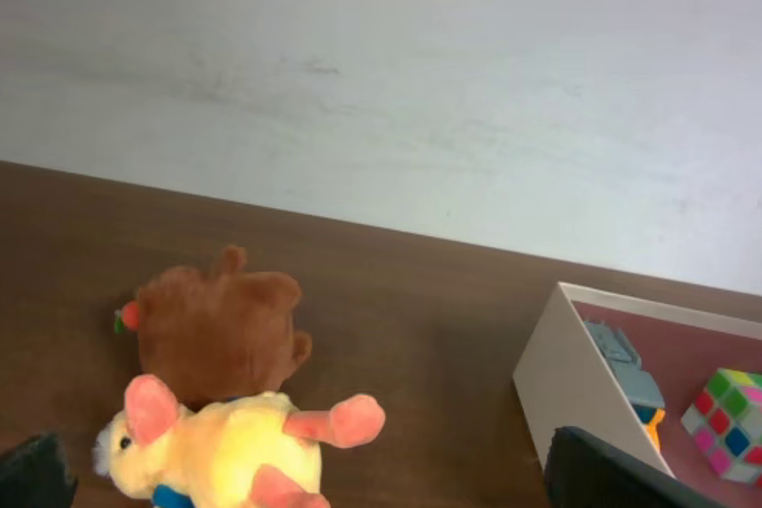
**which one's farther from the fingertips, the brown plush near (221, 345) or the cube near (742, 419)? Return JSON.**
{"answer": "cube"}

**In the picture, would the cube near (742, 419) be moved right or left to get to the yellow plush near (224, 462)? Return JSON.**
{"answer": "left"}

**Say whether the brown plush near (221, 345) appears up or down from the yellow plush near (224, 462) in the image. Return JSON.**
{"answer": "up"}

**If a person carried the cube near (742, 419) to the yellow plush near (224, 462), would they be moving it farther from the camera or closer to the camera? Return JSON.**
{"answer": "closer"}

